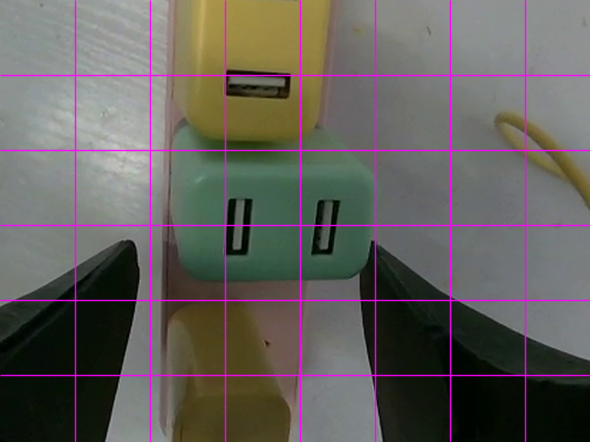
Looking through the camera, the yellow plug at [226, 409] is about 13 centimetres away.
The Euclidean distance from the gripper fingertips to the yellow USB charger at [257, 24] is 7 centimetres.
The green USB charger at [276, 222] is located 4 centimetres from the end effector's fingertips.
